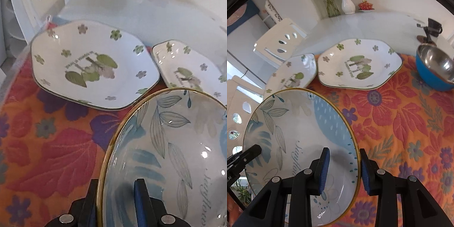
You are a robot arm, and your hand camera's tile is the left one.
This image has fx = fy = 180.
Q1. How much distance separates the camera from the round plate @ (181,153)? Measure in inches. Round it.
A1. roughly 6 in

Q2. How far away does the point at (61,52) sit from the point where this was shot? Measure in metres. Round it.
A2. roughly 0.27 m

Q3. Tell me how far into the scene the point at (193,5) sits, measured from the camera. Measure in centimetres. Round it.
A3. roughly 79 cm

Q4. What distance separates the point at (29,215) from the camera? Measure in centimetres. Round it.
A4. roughly 15 cm

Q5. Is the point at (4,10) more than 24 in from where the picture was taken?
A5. yes

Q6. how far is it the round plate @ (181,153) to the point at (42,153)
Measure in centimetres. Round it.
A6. roughly 14 cm

